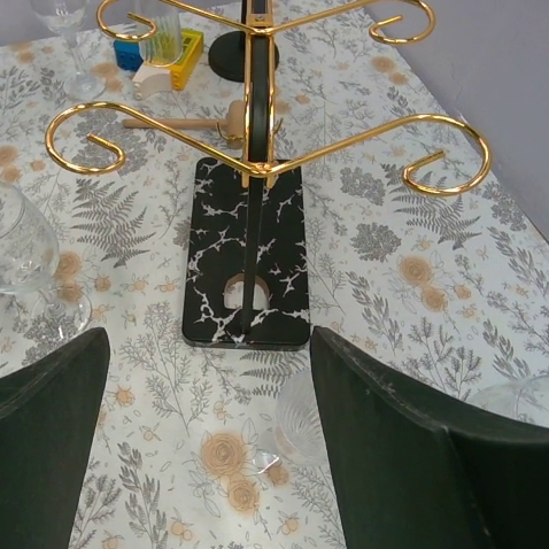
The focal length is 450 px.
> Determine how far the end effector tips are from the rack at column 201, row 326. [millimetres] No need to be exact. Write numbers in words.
three hundred forty-three millimetres
